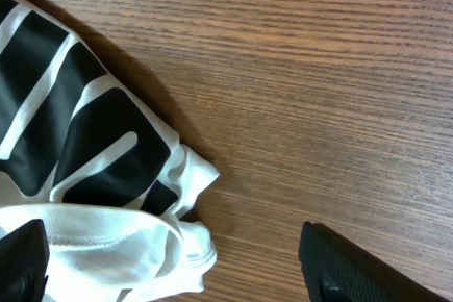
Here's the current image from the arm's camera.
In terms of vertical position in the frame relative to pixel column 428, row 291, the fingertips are further up.
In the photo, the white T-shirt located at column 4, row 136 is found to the left of the gripper.
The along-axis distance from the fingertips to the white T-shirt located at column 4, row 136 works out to 80 mm.
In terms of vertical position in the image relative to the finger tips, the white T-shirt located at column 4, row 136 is further up.
